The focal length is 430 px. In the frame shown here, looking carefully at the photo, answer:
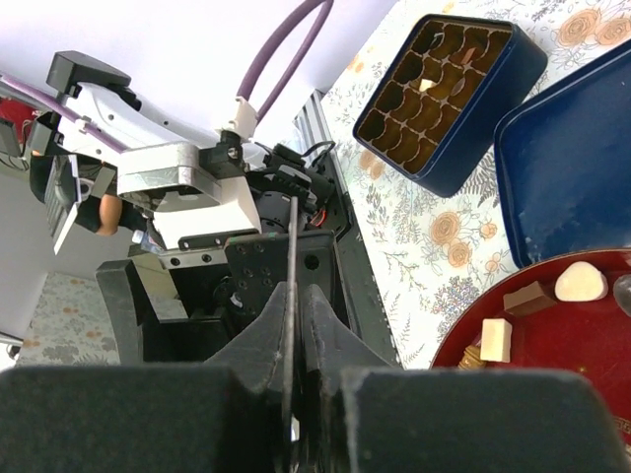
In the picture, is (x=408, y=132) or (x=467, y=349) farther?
(x=408, y=132)

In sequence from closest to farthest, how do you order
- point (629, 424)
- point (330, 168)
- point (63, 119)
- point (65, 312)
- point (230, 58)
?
point (629, 424), point (63, 119), point (330, 168), point (230, 58), point (65, 312)

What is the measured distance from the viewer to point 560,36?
44.4cm

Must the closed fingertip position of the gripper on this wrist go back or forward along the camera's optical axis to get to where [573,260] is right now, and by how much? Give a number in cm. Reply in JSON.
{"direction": "forward", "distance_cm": 18.5}

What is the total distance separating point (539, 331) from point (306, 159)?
1.813 feet

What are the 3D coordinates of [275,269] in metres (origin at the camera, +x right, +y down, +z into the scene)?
(-0.022, 0.018, 0.233)

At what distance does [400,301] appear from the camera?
501 millimetres

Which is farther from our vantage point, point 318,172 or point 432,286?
point 318,172

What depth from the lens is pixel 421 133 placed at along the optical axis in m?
0.493

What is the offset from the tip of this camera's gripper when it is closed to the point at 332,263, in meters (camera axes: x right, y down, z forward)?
(0.013, -0.007, 0.062)

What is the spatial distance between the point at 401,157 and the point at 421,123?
4.5cm

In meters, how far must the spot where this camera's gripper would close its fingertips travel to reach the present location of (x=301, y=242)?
0.069

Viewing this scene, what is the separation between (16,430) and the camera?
0.098 ft

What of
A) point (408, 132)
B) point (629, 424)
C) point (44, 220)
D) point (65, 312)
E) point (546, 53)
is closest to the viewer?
point (629, 424)

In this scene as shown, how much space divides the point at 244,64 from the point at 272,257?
27.75 inches

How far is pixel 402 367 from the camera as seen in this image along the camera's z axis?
0.464 m

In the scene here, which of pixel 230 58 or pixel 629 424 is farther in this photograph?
pixel 230 58

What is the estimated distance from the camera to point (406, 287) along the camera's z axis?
50.1 centimetres

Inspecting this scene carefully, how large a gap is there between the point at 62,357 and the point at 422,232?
6.776 feet

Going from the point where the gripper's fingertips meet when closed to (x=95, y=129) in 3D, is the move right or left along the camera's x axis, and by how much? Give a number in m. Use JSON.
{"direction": "left", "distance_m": 0.188}

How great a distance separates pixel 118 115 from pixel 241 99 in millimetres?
208

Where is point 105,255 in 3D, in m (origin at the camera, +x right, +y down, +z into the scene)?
(-1.258, 0.115, 2.503)

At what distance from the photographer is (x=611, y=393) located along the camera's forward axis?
30.2 cm

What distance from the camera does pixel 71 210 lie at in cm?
83.5

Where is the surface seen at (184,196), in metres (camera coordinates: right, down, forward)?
(-0.067, -0.021, 0.218)

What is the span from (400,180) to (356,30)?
0.402 m

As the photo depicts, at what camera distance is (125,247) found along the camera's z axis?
8.602ft
